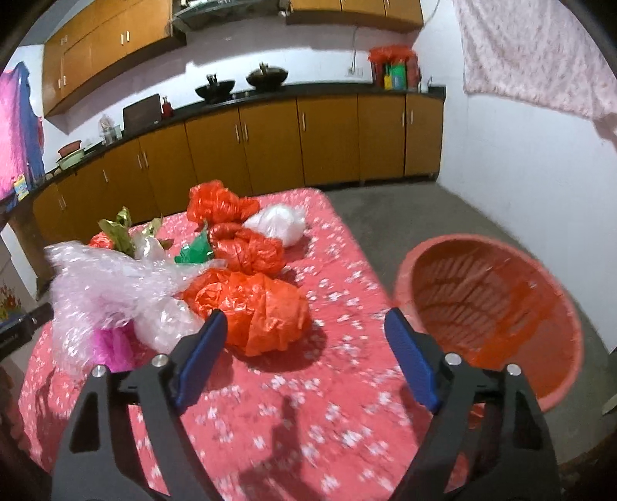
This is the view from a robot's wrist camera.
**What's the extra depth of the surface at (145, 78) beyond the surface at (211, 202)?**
95 cm

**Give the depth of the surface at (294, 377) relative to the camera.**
17 cm

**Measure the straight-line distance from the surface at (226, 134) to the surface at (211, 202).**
126 cm

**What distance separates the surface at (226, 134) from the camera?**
136 cm

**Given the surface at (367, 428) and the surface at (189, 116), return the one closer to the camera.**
The surface at (367, 428)

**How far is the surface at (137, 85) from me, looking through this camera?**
133 cm

